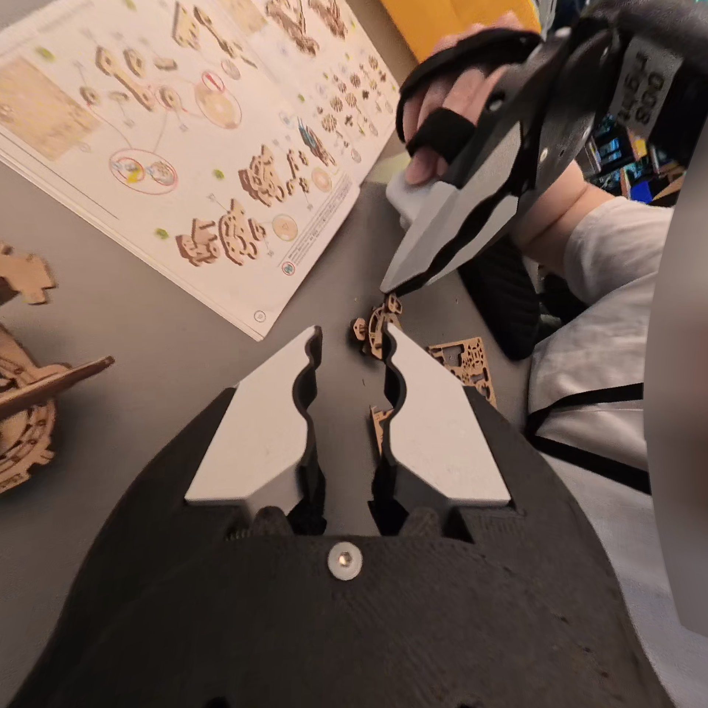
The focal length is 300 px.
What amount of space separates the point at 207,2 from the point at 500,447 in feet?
0.852

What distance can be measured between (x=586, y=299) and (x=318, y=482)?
39.4 centimetres

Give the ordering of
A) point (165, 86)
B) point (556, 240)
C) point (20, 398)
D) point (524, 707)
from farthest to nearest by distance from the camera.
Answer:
point (556, 240) > point (165, 86) > point (20, 398) > point (524, 707)

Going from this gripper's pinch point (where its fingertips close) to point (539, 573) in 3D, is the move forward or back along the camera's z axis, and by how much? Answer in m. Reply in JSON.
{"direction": "back", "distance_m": 0.101}

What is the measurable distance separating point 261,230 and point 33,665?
18.7 cm

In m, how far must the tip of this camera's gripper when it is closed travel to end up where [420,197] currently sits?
0.088

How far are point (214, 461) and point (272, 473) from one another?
15 mm

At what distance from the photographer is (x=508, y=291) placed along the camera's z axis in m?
0.342

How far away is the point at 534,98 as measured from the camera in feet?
0.452

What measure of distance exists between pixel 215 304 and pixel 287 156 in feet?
0.324

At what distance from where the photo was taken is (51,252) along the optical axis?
112 millimetres

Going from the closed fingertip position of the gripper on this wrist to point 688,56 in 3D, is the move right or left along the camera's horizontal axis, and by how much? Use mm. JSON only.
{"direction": "right", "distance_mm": 140}

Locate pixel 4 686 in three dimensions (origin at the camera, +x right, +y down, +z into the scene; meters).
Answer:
(-0.105, 0.100, 0.090)

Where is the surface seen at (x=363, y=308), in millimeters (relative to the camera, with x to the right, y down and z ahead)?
(7, -33, 214)

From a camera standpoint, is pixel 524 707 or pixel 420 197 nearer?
pixel 524 707

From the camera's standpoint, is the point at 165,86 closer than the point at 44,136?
No

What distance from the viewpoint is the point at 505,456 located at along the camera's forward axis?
0.072m

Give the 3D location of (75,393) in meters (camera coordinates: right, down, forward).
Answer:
(-0.103, 0.015, 0.110)

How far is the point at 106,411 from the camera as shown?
4.52 inches

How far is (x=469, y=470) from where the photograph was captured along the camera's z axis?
6.9 cm

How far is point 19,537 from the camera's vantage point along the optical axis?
0.096m

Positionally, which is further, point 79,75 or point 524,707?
point 79,75

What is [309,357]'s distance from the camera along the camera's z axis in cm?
10.8

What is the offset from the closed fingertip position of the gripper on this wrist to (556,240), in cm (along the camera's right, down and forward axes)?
(25.2, -12.6, 21.5)

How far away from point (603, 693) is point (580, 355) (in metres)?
0.364

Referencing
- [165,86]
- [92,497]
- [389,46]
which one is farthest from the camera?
[389,46]

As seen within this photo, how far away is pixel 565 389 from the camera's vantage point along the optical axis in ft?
1.077
